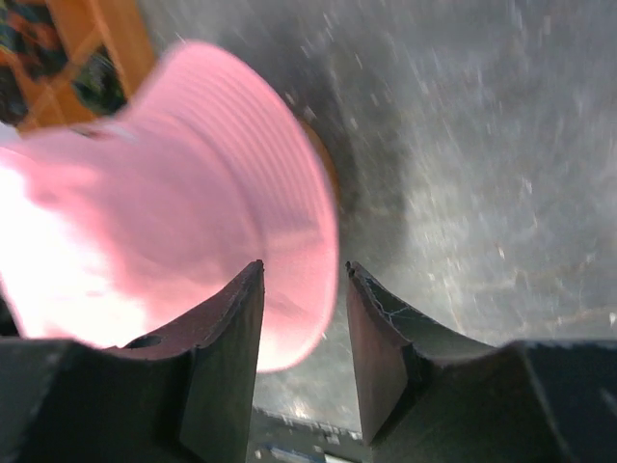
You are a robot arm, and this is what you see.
The camera is separated from the hat at (145, 212) by 19.8 cm.
Measured from the camera, the closer of the spot at (234, 412) and the spot at (485, 251) is the spot at (234, 412).
The spot at (175, 213) lies at roughly 20.9 cm from the camera.
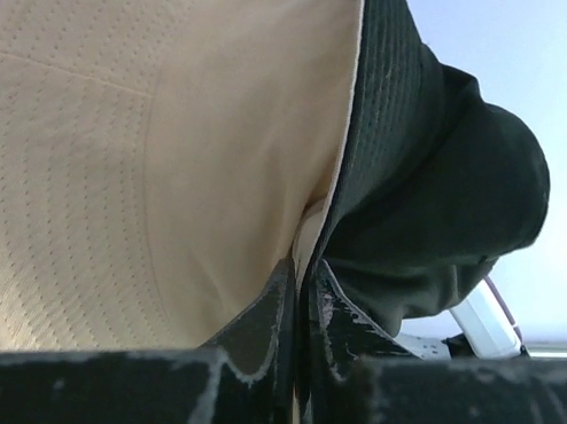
The camera is separated from the spot at (92, 96) by 20.8 cm.
The spot at (263, 114) lies at roughly 19.4 cm from the camera.
